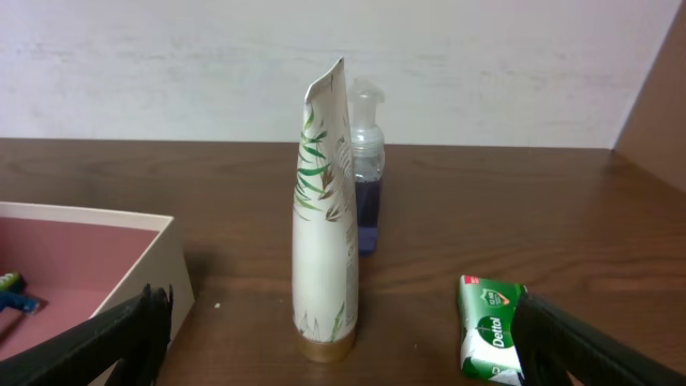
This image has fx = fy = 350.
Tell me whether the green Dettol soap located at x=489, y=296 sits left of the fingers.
no
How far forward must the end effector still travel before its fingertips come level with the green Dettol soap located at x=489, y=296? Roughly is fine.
approx. 16cm
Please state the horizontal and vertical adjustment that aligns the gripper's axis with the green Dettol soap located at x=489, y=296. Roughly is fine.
right by 12cm, down by 13cm
